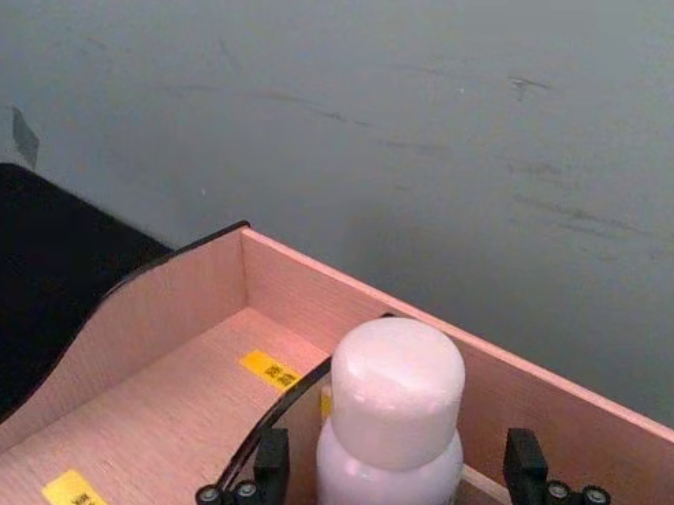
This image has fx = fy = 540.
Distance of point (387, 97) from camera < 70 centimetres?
yes
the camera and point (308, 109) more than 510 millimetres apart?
no
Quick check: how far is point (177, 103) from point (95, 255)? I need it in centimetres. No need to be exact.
19 centimetres
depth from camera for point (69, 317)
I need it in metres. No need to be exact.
0.46 metres
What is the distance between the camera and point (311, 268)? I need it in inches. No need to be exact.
11 inches
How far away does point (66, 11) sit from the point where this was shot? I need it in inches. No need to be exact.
20 inches
